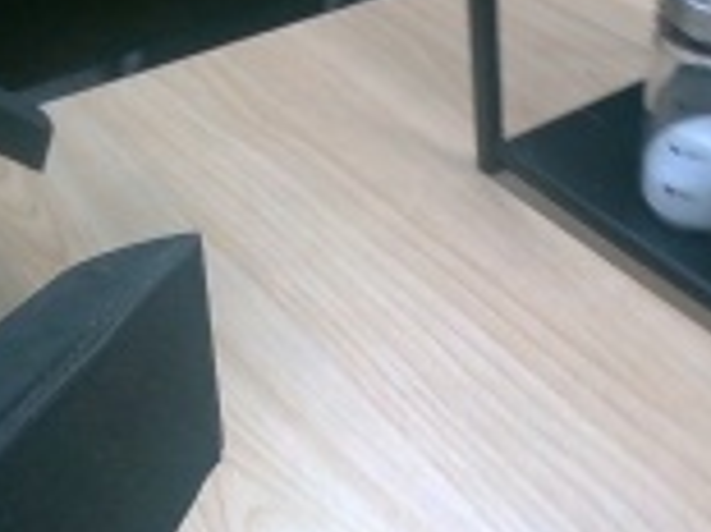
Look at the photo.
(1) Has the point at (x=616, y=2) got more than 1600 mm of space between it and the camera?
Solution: no
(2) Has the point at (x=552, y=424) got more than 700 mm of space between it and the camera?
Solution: no
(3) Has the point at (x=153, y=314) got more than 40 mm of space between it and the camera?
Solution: yes
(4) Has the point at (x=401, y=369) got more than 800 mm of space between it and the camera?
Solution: no
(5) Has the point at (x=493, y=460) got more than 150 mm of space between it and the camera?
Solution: yes
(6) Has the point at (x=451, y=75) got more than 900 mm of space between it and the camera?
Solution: no
